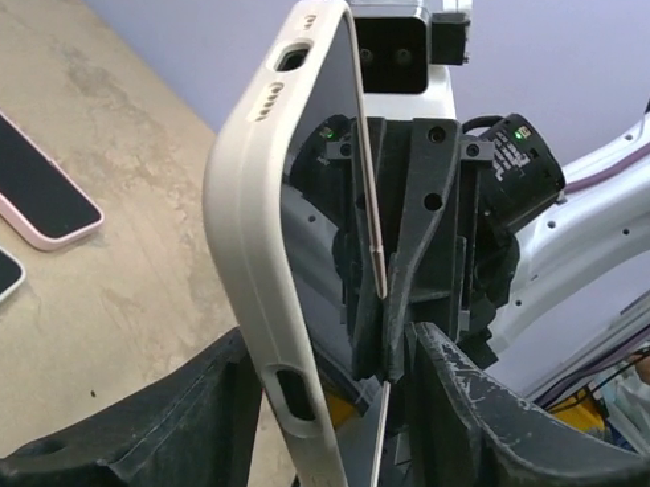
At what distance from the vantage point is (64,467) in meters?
0.057

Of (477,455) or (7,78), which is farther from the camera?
(7,78)

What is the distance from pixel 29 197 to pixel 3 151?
0.155ft

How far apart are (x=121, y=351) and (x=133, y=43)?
555 millimetres

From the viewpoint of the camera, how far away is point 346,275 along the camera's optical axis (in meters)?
0.143

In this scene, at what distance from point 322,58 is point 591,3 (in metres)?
0.703

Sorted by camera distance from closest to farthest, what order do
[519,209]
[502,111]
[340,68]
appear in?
[340,68] → [519,209] → [502,111]

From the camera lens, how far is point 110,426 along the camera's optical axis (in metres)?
0.083

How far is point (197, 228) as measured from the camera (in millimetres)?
591

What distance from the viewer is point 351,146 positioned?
0.139m

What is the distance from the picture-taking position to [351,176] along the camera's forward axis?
142 mm

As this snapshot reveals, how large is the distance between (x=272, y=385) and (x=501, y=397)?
0.041 meters

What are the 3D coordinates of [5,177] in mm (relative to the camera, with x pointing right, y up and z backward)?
(-230, 48, -425)

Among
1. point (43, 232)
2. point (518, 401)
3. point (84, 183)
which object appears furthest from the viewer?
point (84, 183)

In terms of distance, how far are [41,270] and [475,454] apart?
40.1 cm

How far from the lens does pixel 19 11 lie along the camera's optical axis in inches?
24.78

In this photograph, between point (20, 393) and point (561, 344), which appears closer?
point (20, 393)

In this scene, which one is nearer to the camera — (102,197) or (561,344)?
(102,197)

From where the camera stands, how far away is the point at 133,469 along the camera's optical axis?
0.212 feet

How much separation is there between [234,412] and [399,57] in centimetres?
19.7

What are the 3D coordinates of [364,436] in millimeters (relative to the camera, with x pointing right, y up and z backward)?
(11, -52, -154)

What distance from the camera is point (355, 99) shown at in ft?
0.457

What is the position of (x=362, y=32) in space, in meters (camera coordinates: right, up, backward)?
(0.017, 0.095, -0.254)
